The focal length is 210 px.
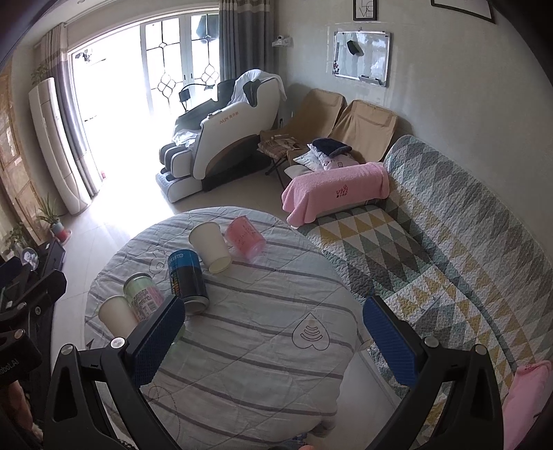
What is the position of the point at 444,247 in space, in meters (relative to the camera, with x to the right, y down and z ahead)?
(0.874, 0.053, 0.824)

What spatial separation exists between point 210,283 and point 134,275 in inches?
6.07

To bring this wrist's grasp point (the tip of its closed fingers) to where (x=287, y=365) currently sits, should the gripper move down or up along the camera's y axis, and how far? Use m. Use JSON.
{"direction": "down", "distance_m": 0.166}

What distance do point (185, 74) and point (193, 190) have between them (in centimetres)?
164.1

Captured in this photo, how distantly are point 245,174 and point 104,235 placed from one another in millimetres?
1548

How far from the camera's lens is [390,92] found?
1029mm

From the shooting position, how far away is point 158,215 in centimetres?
170.7

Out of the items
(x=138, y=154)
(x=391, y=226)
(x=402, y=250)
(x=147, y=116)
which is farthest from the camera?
(x=138, y=154)

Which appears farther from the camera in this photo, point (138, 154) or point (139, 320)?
point (138, 154)

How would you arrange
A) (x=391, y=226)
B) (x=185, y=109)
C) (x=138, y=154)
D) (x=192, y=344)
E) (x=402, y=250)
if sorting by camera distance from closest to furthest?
1. (x=192, y=344)
2. (x=402, y=250)
3. (x=391, y=226)
4. (x=185, y=109)
5. (x=138, y=154)

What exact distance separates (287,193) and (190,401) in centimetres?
97.0

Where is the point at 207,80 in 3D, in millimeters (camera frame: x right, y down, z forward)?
(-841, -2008, 2109)

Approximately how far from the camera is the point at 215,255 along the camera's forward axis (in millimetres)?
397

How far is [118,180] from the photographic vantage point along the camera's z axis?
2.24m

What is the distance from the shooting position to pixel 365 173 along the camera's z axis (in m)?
1.04

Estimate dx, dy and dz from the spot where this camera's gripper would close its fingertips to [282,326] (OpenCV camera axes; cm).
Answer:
(1.5, 11.7, 21.4)

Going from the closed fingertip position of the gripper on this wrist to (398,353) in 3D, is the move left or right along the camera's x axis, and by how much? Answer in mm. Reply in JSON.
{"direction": "right", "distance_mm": 53}

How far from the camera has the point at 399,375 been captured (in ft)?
0.21

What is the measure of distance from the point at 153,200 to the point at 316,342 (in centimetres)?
206.6

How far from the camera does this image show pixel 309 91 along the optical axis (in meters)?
1.82

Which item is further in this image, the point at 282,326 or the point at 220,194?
the point at 220,194

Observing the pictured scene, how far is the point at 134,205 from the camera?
5.968 feet

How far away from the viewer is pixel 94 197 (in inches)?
78.59

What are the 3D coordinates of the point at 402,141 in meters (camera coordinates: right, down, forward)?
(0.780, -0.577, 1.014)

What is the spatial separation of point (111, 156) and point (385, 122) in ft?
10.84

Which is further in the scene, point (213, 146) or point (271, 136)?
point (271, 136)

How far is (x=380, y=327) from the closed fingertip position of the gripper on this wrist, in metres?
0.07
